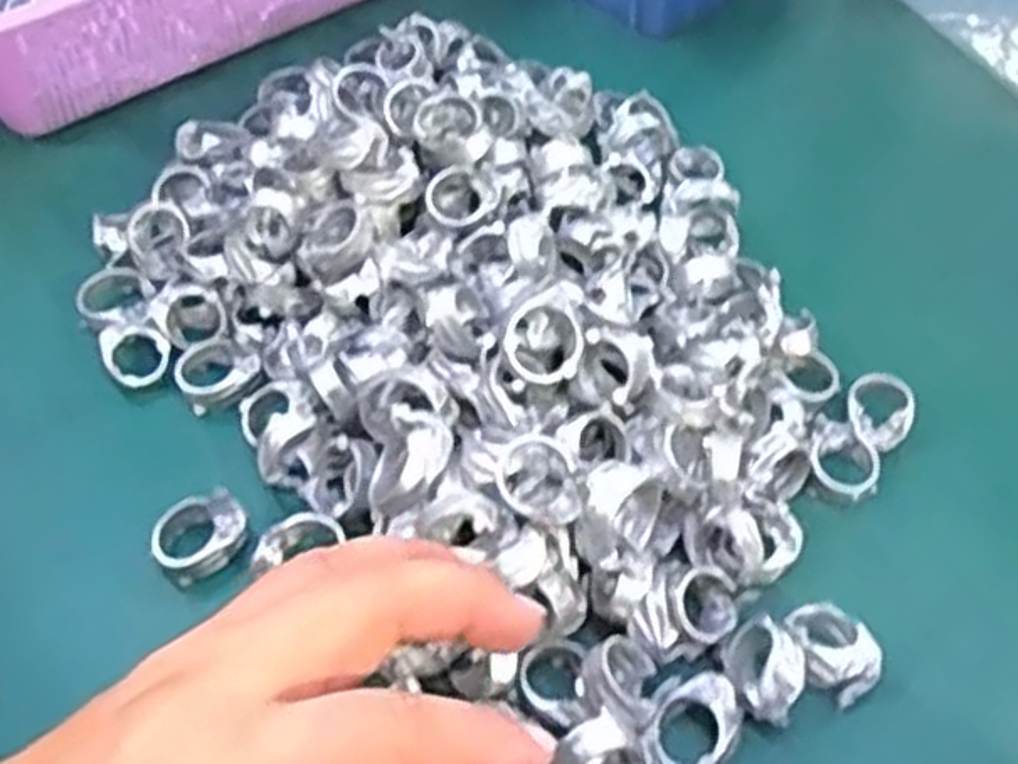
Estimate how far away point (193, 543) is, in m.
0.35
